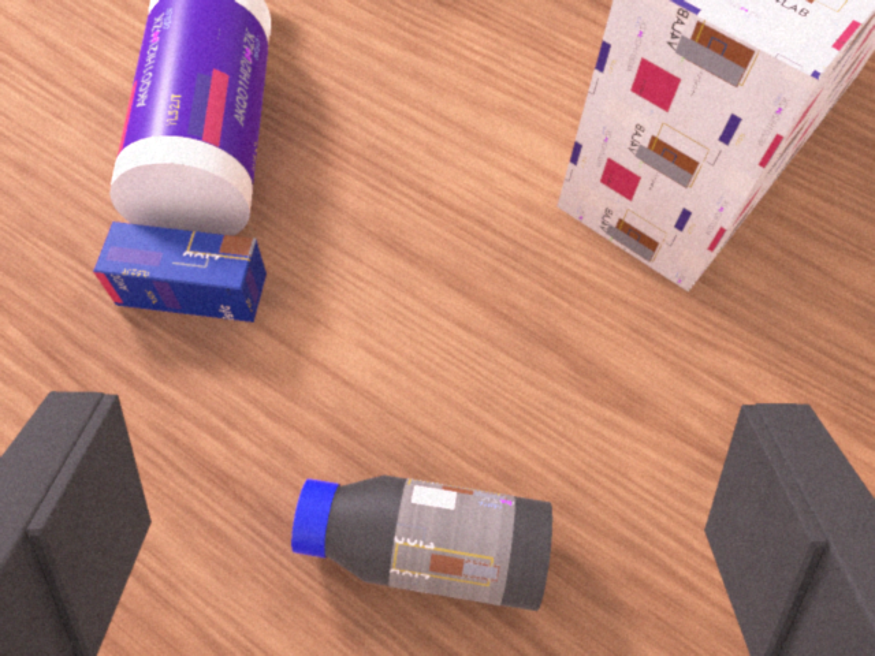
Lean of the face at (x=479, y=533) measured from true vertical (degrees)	88
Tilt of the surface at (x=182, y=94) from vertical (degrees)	84
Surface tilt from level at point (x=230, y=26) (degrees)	37
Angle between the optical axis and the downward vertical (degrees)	28
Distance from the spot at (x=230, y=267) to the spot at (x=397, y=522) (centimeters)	14
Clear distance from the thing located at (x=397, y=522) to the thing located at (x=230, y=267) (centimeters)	9
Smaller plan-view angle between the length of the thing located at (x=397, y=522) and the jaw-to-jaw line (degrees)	8
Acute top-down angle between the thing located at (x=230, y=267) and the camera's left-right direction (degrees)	7
